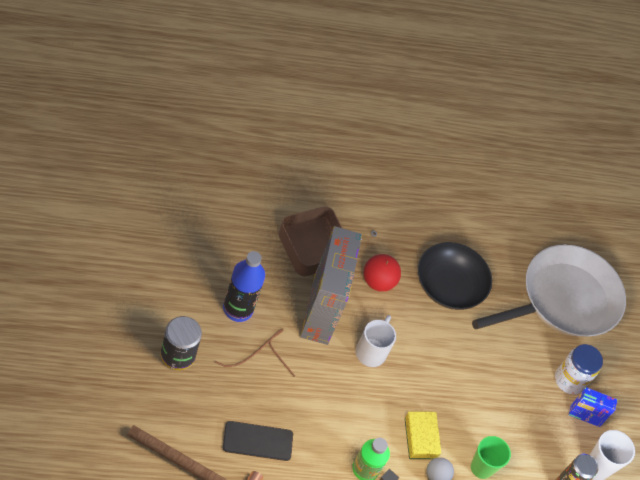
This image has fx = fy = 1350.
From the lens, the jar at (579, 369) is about 2.9 m away.
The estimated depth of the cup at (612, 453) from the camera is 2.9 m.
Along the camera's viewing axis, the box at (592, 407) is 2.9 m out.
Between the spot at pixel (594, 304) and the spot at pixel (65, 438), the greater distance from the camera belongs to the spot at pixel (594, 304).
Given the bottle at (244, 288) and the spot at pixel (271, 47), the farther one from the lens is the spot at pixel (271, 47).
